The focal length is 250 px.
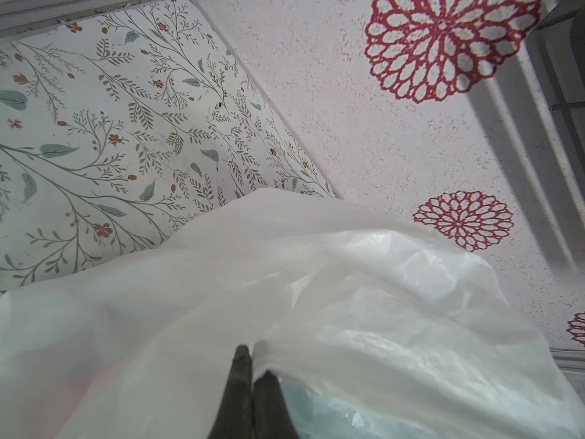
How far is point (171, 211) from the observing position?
0.29 metres

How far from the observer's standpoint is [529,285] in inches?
25.19

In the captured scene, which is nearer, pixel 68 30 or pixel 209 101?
pixel 68 30

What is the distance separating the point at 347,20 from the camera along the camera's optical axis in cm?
41.8

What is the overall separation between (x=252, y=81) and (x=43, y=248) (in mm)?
436

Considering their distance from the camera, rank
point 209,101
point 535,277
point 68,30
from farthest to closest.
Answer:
point 535,277, point 209,101, point 68,30

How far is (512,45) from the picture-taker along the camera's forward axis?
0.39m

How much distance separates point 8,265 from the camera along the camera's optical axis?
0.568 feet

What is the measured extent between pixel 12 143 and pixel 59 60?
11.3cm

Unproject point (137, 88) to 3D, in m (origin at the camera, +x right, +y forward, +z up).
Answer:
(-0.209, 0.301, 0.166)

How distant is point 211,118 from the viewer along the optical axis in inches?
14.94

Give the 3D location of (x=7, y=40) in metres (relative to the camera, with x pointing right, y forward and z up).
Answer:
(-0.295, 0.209, 0.176)

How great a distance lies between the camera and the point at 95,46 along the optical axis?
0.27 m

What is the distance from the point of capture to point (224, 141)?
388 millimetres

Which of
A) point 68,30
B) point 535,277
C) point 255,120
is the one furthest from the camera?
point 535,277

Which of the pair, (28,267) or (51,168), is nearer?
(28,267)

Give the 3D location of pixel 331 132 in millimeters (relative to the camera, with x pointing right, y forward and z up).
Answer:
(79, 551, 176)

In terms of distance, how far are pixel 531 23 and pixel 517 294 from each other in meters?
0.54

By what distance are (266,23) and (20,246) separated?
19.24 inches

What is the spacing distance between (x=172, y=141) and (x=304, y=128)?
32.1 cm

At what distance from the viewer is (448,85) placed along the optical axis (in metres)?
0.44

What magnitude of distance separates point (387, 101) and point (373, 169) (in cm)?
13.9

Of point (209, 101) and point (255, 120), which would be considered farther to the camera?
point (255, 120)
